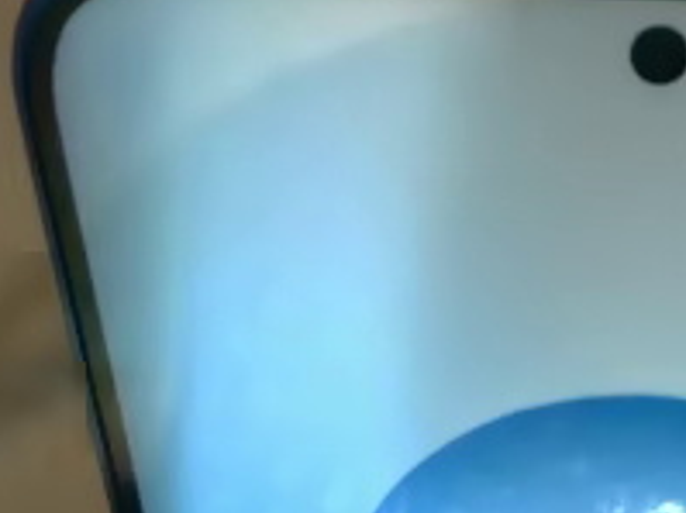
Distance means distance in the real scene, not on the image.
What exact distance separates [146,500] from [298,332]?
0.73 inches

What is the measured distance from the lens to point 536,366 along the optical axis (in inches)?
2.83

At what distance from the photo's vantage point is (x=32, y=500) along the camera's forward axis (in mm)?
240

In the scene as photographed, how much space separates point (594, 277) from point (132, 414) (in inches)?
1.31

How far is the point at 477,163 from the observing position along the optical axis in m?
0.067

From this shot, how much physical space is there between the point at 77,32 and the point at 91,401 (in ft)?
0.082

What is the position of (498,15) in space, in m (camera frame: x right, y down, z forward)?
(0.009, -0.014, 0.064)

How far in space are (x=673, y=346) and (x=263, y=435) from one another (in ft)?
0.094

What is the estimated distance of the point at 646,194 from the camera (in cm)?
6.5

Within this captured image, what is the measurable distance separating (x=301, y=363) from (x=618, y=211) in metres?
0.023

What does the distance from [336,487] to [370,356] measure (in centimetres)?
1.1

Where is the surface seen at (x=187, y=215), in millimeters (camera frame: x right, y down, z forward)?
(-9, -2, 74)

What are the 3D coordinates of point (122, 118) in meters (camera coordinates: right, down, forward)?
(-0.012, -0.008, 0.073)

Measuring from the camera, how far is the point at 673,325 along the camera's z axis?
68 mm

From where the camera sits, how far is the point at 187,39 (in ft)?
0.228

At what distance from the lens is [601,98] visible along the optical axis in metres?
0.064

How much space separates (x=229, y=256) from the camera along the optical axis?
75mm

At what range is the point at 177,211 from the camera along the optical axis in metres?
0.074
